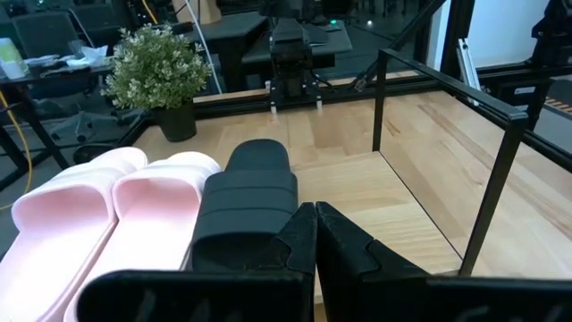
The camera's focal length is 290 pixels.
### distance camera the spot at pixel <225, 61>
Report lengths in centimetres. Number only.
96.9

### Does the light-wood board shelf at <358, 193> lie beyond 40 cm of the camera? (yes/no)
No.

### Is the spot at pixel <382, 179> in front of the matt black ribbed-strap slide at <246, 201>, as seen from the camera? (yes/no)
No.

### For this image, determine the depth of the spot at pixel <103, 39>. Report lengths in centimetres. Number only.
228.3

